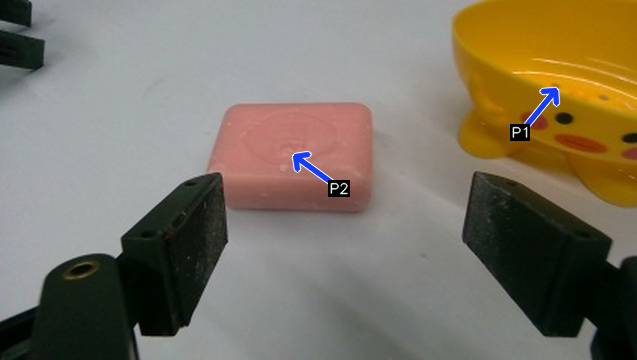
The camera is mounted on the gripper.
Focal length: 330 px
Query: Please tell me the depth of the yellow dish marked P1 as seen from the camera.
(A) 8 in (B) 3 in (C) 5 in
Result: C
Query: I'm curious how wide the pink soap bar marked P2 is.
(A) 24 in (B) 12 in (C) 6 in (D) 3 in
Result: D
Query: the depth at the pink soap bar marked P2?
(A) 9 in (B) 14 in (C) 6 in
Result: C
